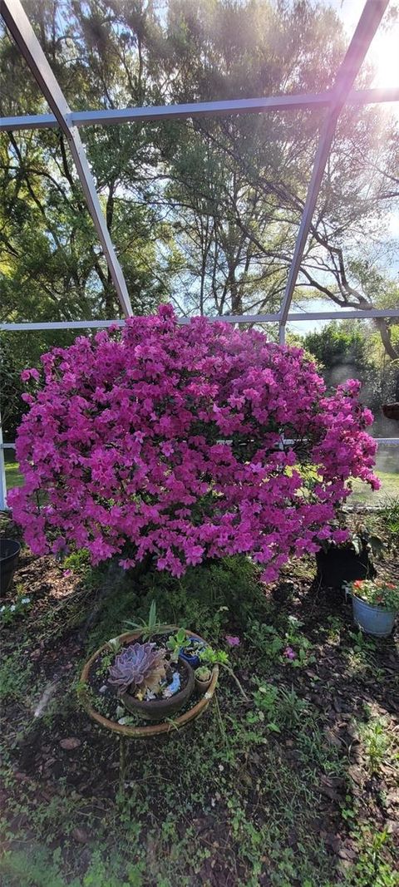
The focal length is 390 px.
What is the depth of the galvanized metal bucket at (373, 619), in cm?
196.0
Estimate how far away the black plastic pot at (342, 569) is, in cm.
233.6
